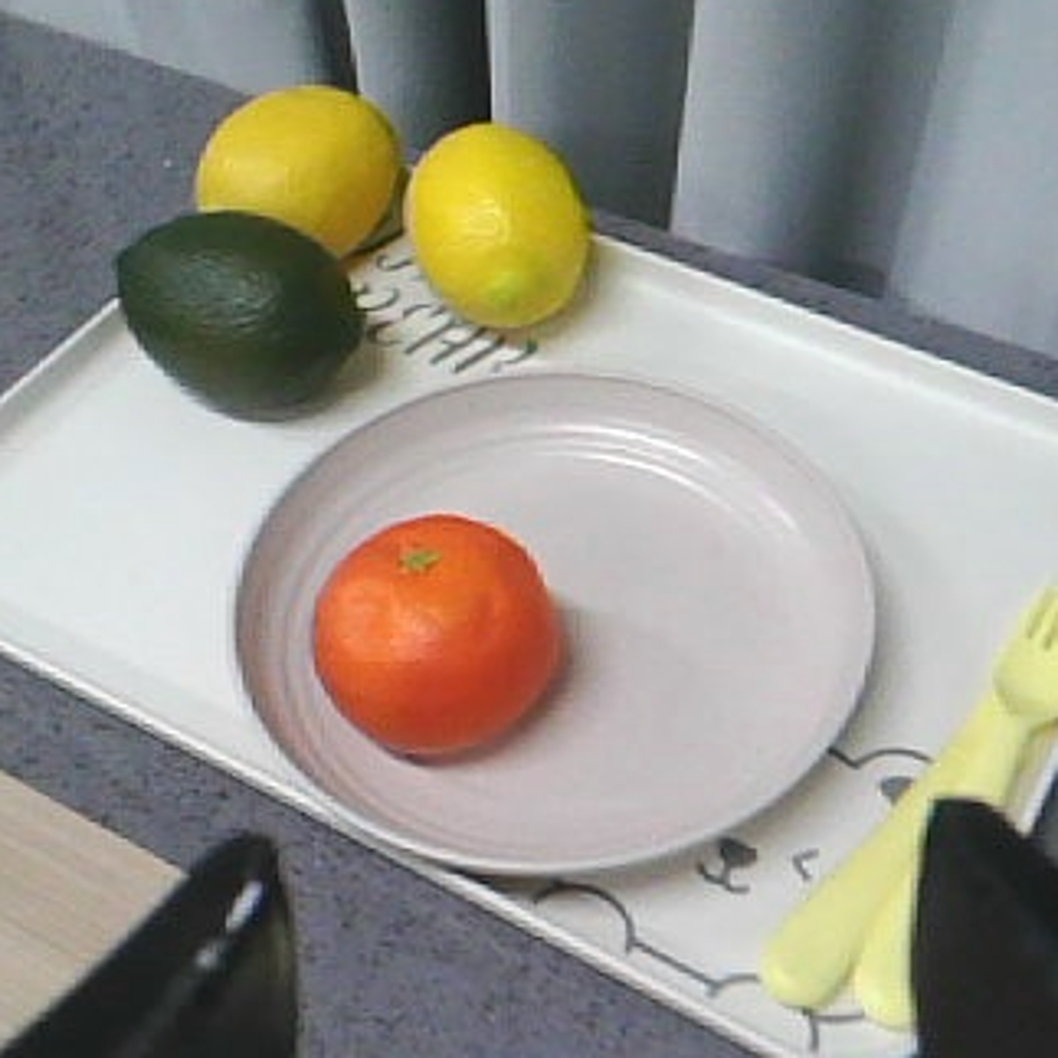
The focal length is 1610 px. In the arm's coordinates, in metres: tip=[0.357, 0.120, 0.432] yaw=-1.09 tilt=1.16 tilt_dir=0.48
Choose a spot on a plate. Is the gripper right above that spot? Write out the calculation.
Plate: pixel (705, 565)
Spot straight below the gripper: below the image
Offset right in the image ~ 0.028 m
Offset up in the image ~ 0.311 m
Image right, in the arm's axes = (cos(yaw), sin(yaw)) = (cos(-1.09), sin(-1.09)) = (0.462, -0.887)
Image up, in the arm's axes = (-sin(yaw), cos(yaw)) = (0.887, 0.462)
Move = offset right * image right + offset up * image up = 0.028 * (0.462, -0.887) + 0.311 * (0.887, 0.462) = (0.289, 0.119) m
Target = tip + move = (0.357, 0.120) + (0.289, 0.119) = (0.646, 0.239) m
Distance to move = sqrt(0.289**2 + 0.119**2) = 0.313 m
Lined up (within 0.02 m)? 0.313 >= 0.02, so no
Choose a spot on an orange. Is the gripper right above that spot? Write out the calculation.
Orange: pixel (437, 617)
Spot straight below the gripper: below the image
Offset right in the image ~ -0.052 m
Offset up in the image ~ 0.238 m
Image right, in the arm's axes = (cos(yaw), sin(yaw)) = (cos(-1.09), sin(-1.09)) = (0.462, -0.887)
Image up, in the arm's axes = (-sin(yaw), cos(yaw)) = (0.887, 0.462)
Move = offset right * image right + offset up * image up = -0.052 * (0.462, -0.887) + 0.238 * (0.887, 0.462) = (0.187, 0.156) m
Target = tip + move = (0.357, 0.120) + (0.187, 0.156) = (0.544, 0.276) m
Distance to move = sqrt(0.187**2 + 0.156**2) = 0.244 m
Lined up (within 0.02 m)? 0.244 >= 0.02, so no
